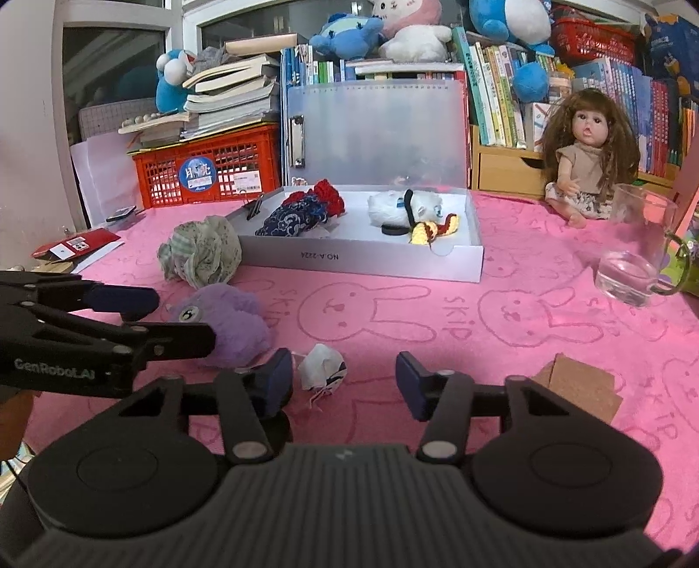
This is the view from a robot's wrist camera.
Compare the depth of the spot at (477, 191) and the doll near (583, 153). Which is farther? That would be the spot at (477, 191).
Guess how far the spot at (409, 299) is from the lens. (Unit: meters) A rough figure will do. It's 0.26 meters away.
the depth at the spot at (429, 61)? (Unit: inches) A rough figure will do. It's 19 inches away.
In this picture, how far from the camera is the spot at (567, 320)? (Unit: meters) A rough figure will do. That's 0.21 meters.
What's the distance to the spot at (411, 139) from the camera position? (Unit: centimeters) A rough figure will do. It's roughly 53 centimeters from the lens.
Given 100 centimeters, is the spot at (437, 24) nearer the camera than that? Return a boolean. true
